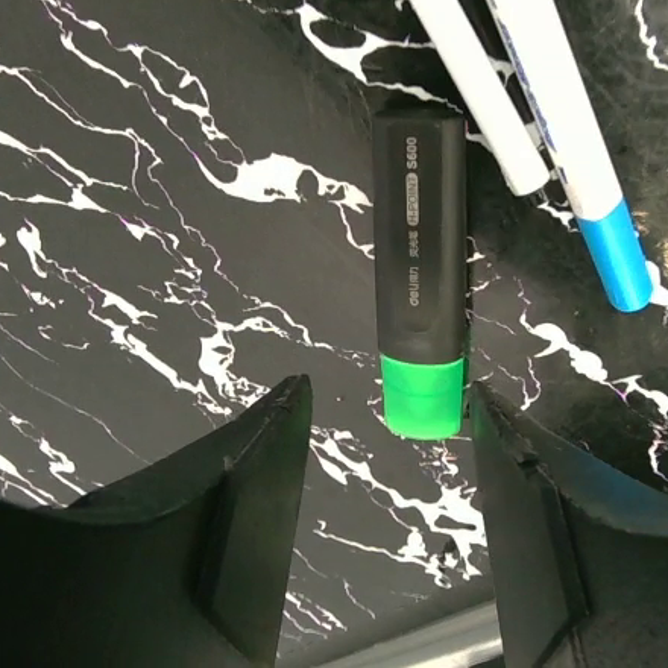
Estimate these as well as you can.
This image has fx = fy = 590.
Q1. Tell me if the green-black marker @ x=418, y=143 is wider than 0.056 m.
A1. no

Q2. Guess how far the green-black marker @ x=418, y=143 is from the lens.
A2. 0.149 m

